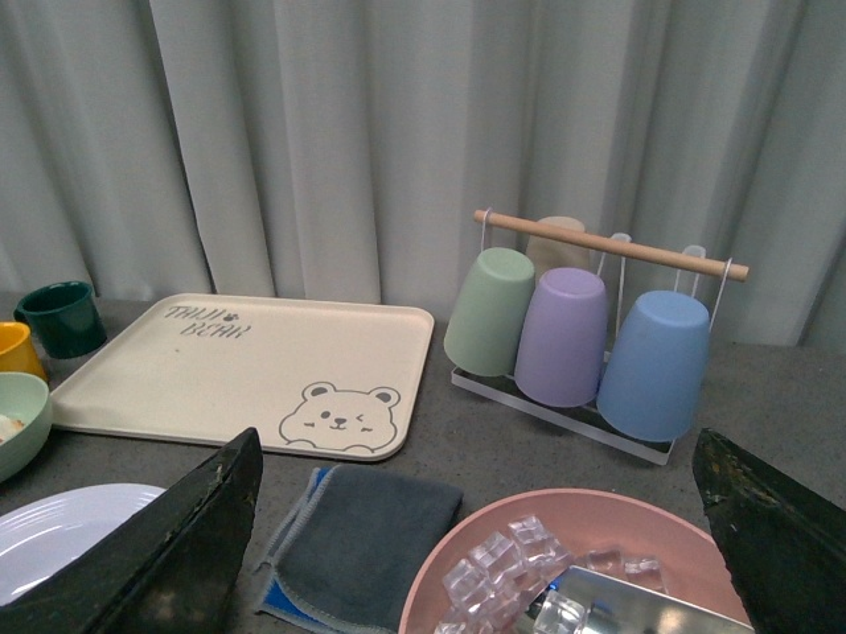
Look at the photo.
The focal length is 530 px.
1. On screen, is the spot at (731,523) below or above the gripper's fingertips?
below
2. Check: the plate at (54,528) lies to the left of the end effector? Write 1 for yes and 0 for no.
1
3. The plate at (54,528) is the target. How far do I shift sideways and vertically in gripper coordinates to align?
286 millimetres to the left / 261 millimetres down
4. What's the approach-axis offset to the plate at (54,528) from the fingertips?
approximately 185 millimetres
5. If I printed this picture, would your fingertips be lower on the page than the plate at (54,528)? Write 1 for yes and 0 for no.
0
